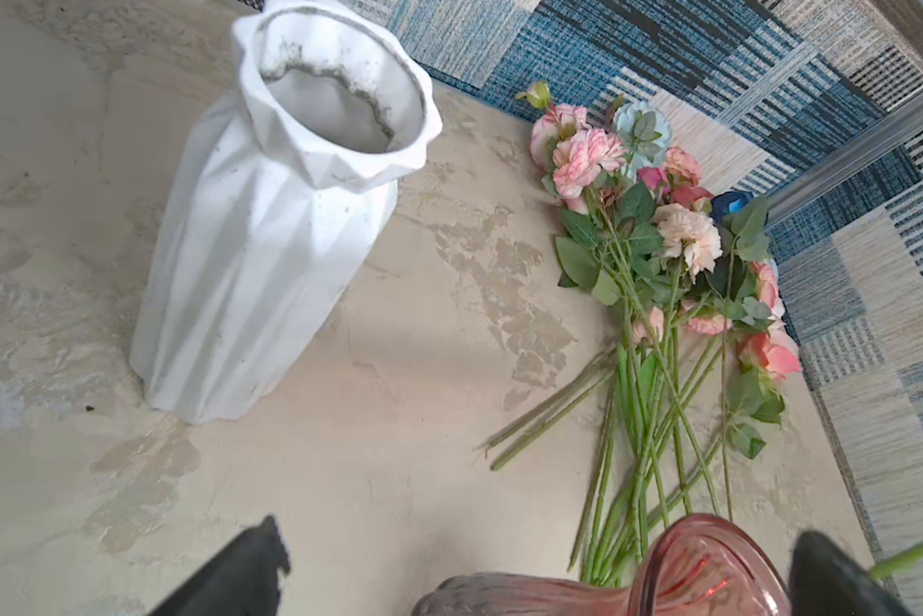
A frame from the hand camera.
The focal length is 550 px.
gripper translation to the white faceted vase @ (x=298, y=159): Left by 2.8 inches, up by 1.4 inches, forward by 4.0 inches.
